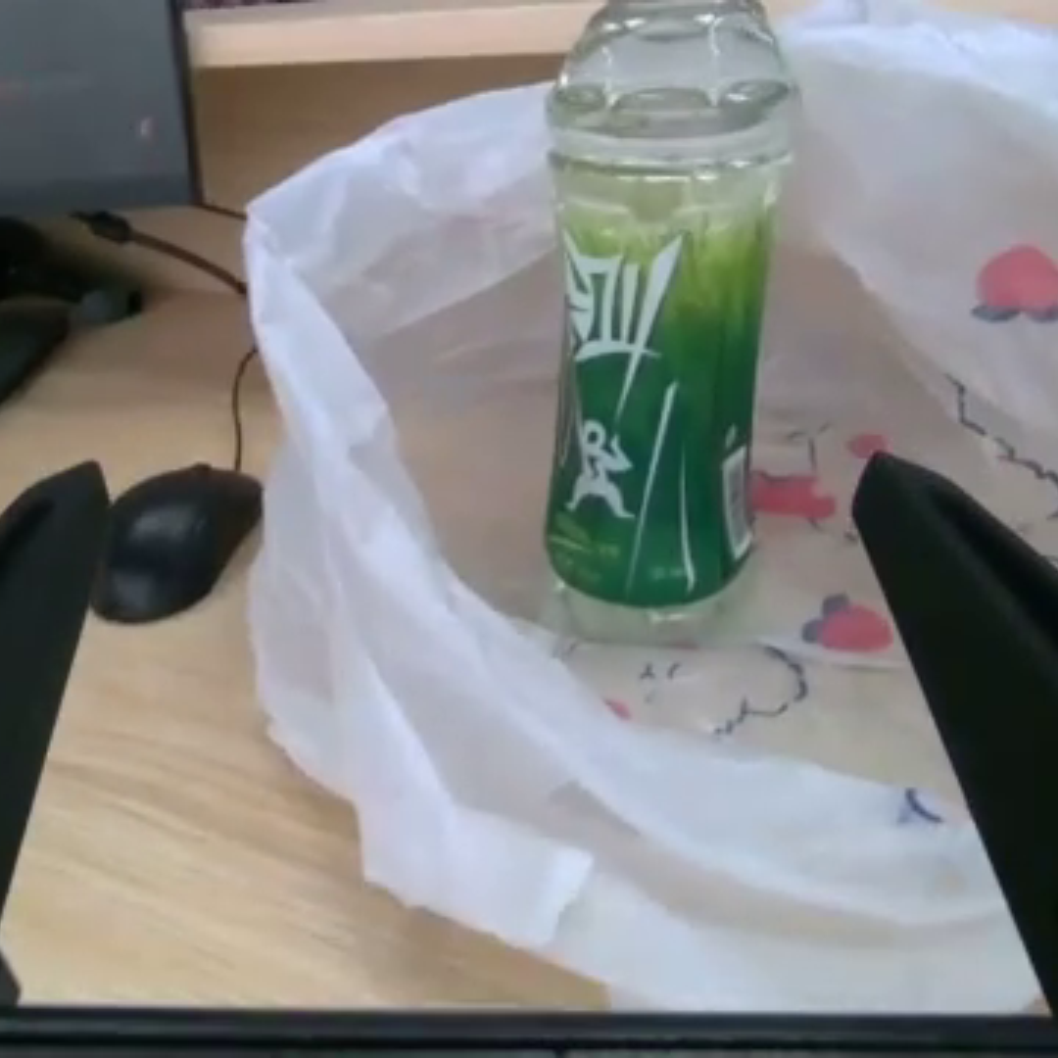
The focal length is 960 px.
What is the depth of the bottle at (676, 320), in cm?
28.3
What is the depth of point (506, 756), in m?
0.241
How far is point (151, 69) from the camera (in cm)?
47.1
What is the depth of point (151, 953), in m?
0.263
